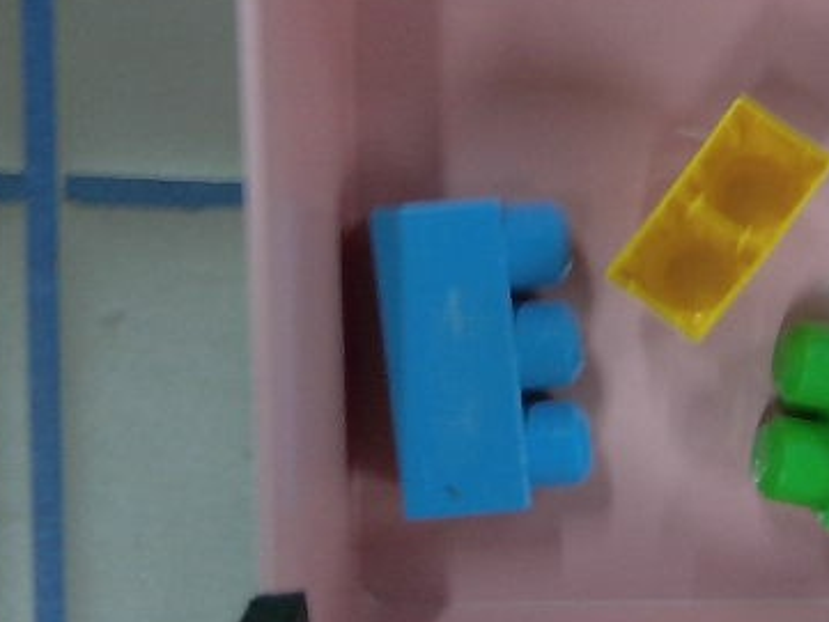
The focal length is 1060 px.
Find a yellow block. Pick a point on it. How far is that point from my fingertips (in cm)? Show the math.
Where the fingertips would meet: at (642, 611), depth ~ 16.0 cm
Yellow block: at (745, 189), depth ~ 35.7 cm
Forward = object depth - fingertip depth = 35.7 - 16.0 = 19.7 cm
Right of the fingertips ~ 5.0 cm
Down from the fingertips ~ -7.1 cm
Distance = sqrt(forward**2 + right**2 + down**2) = sqrt(19.7**2 + 5.0**2 + (-7.1)**2) = 21.5 cm
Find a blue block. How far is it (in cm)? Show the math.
Location: (469, 350)
Opposite edges: (467, 203), (501, 513)
Apparent span = sqrt((501 - 467)**2 + (513 - 203)**2) = 312 px
True span ~ 10.3 cm
Depth = focal length * true span / apparent span = 1060 * 10.3 / 312 = 35.0 cm
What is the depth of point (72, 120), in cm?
42.4
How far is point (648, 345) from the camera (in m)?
0.392
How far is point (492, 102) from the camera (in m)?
0.387
